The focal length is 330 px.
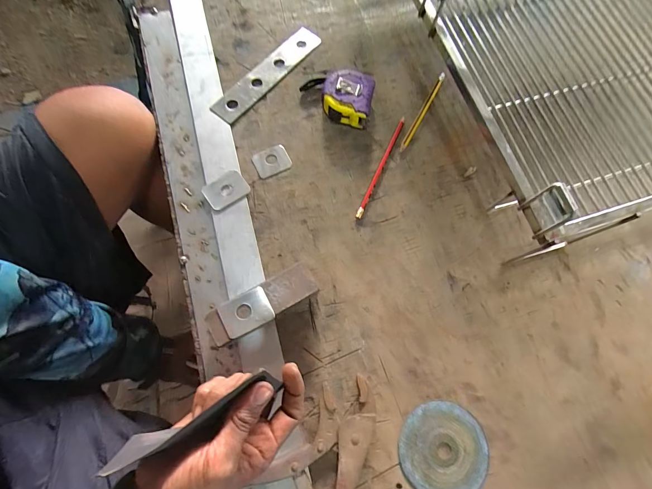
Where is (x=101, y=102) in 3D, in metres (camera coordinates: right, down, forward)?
(-0.272, -0.172, 0.395)

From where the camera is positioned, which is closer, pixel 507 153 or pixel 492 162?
pixel 507 153

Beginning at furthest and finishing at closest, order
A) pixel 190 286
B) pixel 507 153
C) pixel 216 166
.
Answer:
pixel 216 166 → pixel 190 286 → pixel 507 153

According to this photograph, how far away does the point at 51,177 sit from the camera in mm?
366

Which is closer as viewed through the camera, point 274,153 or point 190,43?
point 274,153

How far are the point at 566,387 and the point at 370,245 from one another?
27.7 cm

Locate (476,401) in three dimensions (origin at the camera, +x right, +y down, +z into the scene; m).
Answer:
(0.170, 0.176, 0.366)

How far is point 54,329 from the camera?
1.151 feet

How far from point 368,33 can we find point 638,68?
0.357 m

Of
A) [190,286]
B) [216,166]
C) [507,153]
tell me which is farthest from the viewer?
[216,166]

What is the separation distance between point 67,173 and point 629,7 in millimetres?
724

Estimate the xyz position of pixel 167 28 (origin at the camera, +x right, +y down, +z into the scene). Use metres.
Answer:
(-0.242, -0.330, 0.498)

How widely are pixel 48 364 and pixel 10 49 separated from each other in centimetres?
179.6

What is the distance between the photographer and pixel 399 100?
478 millimetres

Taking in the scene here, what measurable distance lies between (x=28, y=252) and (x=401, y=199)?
0.457 metres

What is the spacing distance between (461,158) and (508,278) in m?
0.176

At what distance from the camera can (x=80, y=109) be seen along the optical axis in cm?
38.2

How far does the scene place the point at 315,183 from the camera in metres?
0.434

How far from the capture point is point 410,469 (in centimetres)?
34.2

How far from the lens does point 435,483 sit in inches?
13.34

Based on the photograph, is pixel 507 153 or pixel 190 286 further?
pixel 190 286

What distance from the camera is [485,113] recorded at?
0.352 metres

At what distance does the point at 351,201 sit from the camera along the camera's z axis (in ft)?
1.411
